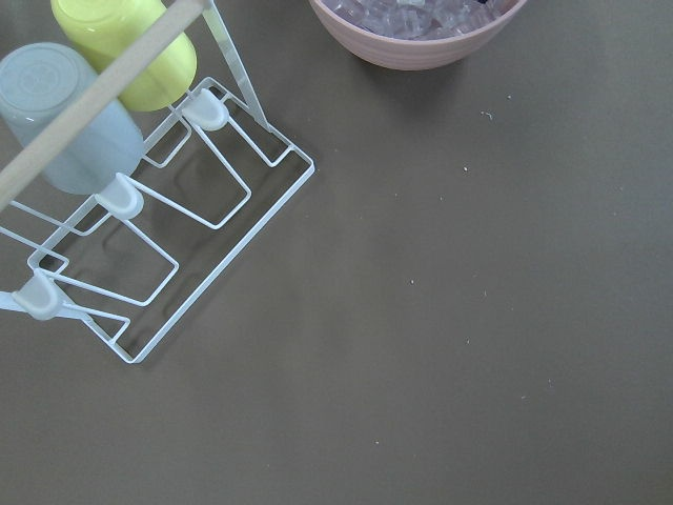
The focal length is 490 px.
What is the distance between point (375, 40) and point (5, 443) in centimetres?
43.3

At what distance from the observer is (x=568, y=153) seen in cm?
42.8

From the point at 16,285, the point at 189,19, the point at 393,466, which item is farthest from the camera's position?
the point at 16,285

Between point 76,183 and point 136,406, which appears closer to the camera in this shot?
point 76,183

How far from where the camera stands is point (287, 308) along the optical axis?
1.349ft

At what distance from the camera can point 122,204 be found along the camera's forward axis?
0.879 feet

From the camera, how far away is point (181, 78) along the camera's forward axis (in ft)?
1.161

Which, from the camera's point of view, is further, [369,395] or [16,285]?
[16,285]

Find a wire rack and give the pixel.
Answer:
[159, 221]

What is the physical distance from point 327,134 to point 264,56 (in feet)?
0.323

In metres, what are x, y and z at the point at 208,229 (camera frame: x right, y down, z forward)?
(-0.112, -0.022, 0.426)

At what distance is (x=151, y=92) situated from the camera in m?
0.343

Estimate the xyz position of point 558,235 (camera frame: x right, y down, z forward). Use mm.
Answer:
(188, -17, 414)

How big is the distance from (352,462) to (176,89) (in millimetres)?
313

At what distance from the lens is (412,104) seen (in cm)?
44.2

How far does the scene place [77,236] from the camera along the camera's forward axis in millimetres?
429

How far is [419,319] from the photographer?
0.405 m

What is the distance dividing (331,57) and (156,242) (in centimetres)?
23.2
